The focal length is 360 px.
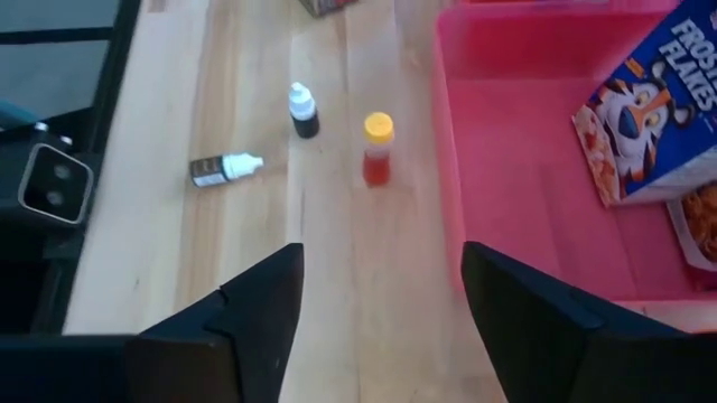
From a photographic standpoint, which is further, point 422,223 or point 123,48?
point 123,48

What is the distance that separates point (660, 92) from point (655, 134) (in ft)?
0.073

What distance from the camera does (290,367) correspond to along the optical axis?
21.7cm

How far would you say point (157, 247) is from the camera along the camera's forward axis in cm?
24.7

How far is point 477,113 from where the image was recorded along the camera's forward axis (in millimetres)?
277

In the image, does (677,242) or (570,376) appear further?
(677,242)

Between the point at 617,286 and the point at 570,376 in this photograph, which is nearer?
the point at 570,376

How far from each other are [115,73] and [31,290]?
0.583ft

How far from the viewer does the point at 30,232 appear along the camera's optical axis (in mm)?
248

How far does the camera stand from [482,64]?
27.5 centimetres

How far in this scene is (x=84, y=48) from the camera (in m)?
1.358

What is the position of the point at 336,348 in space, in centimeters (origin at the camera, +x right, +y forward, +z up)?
(-1.3, 22.0, -9.0)

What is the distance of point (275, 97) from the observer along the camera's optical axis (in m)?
0.289

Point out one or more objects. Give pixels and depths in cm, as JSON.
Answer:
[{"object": "orange-capped bottle", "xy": [378, 148], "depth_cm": 21.4}]

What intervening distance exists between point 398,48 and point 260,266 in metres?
0.264

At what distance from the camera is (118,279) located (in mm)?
240

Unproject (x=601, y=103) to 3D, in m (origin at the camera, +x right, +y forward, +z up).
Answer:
(0.159, 0.236, 0.062)

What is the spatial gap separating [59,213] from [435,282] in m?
0.242
